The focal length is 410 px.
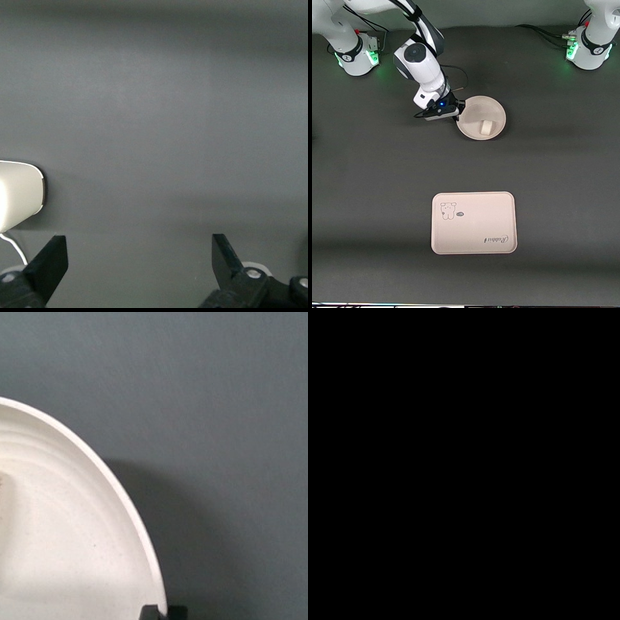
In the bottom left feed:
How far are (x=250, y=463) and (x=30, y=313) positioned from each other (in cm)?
16.4

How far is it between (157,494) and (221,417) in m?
0.06

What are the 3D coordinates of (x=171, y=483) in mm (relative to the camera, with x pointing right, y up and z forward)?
(10, -10, 226)

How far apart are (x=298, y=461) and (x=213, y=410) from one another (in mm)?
53

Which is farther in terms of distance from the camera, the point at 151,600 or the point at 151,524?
the point at 151,524

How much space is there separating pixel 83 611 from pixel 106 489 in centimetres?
6.0

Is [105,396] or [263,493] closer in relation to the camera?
[263,493]

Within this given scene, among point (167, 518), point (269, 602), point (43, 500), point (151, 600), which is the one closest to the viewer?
point (151, 600)

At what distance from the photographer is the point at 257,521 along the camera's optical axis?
0.21 meters

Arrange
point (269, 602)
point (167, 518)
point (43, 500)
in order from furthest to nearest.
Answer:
point (167, 518), point (269, 602), point (43, 500)

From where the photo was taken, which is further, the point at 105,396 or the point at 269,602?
the point at 105,396

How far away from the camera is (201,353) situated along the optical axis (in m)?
0.22

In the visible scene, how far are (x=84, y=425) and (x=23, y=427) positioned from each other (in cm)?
6.7

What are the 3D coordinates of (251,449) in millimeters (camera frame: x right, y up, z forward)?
(52, 9, 213)

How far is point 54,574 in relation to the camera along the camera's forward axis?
0.607 ft

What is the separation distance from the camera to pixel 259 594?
207mm

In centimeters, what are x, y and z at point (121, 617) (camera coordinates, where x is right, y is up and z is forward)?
(-1.4, -6.5, 17.2)

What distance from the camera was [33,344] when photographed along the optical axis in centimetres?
25.8

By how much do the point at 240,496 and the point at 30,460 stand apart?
10.7 centimetres

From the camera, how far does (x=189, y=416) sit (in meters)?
0.23

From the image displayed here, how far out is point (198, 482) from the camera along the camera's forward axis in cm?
22.1

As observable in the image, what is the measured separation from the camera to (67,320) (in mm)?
252

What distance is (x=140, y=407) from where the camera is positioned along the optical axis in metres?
0.23
